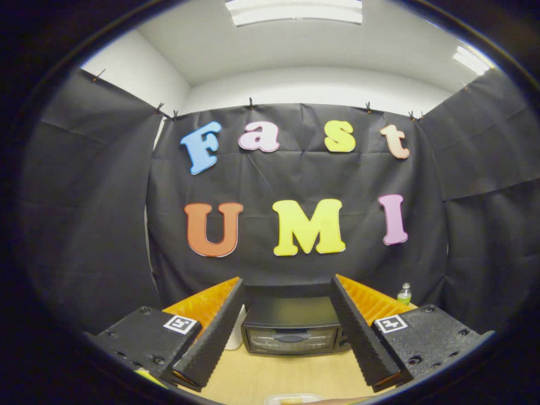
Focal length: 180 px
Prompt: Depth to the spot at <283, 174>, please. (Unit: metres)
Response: 0.957 metres

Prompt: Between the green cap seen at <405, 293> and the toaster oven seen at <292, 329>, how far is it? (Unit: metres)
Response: 0.459 metres

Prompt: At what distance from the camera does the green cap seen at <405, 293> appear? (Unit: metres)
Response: 0.468 metres

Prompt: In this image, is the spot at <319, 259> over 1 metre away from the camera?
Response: no

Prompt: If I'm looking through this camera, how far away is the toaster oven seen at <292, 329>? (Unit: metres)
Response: 0.377 metres

